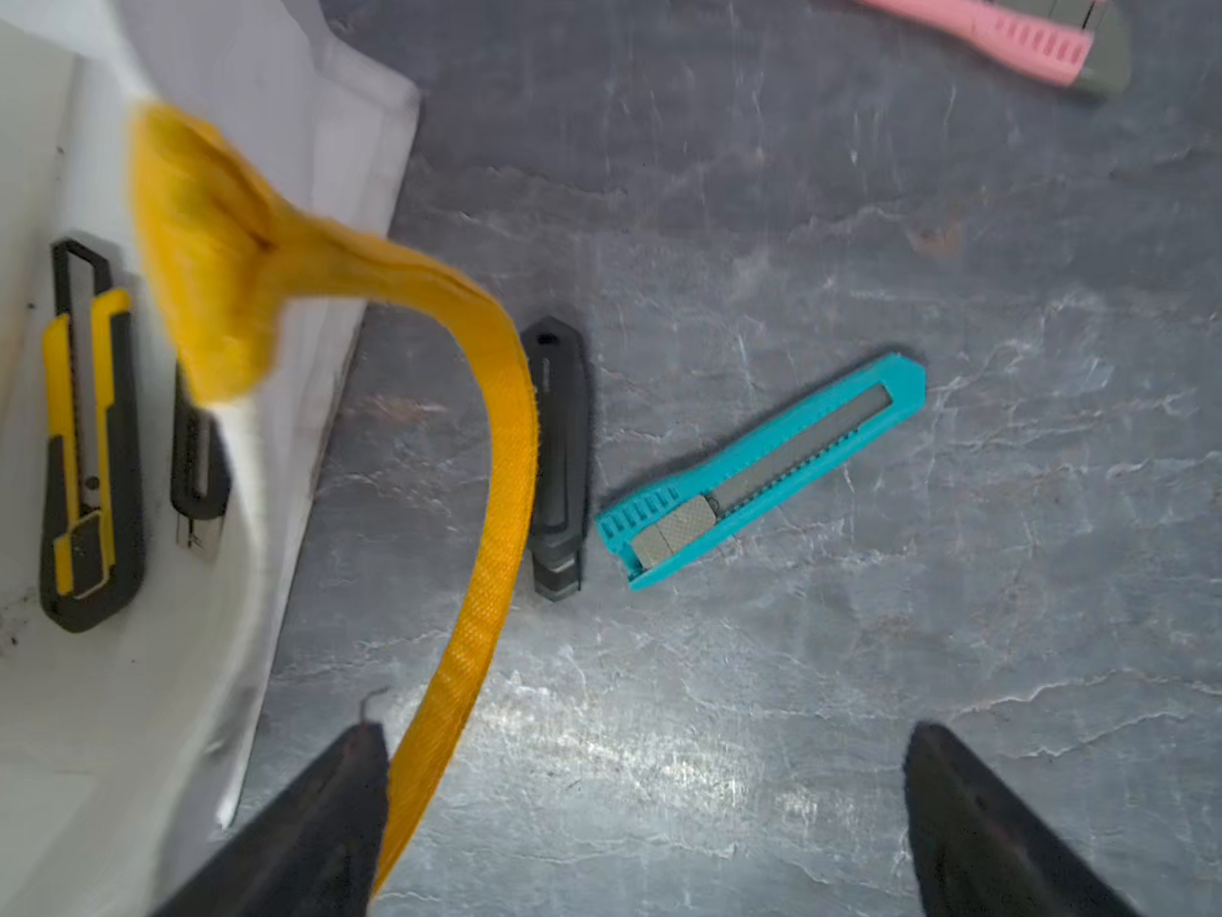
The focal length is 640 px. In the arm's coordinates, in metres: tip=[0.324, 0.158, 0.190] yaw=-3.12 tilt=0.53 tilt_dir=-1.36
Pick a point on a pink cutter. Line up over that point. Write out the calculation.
Pink cutter: at (1019, 7)
Where the gripper would land: (684, 566)
Offset right in the picture: about 0.131 m
Offset up in the picture: about 0.207 m
Picture right, in the arm's axes = (cos(yaw), sin(yaw)) = (cos(-3.12), sin(-3.12)) = (-1.000, -0.022)
Picture up, in the arm's axes = (-sin(yaw), cos(yaw)) = (0.022, -1.000)
Move = offset right * picture right + offset up * picture up = 0.131 * (-1.000, -0.022) + 0.207 * (0.022, -1.000) = (-0.126, -0.210) m
Goal = tip + move = (0.324, 0.158) + (-0.126, -0.210) = (0.198, -0.052) m
Length of the move = sqrt((-0.126)^2 + (-0.210)^2) = 0.245 m
Lined up to begin with (within 0.02 m)? 0.245 >= 0.02, so no
